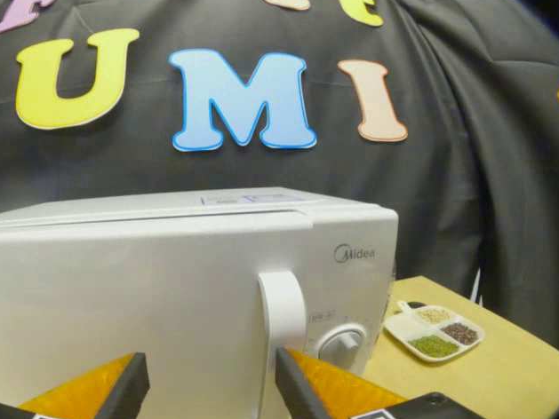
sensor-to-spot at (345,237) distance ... 18.9 cm
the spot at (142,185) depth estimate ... 59.0 cm
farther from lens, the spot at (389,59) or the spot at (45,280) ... The spot at (389,59)
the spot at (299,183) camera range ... 70.8 cm
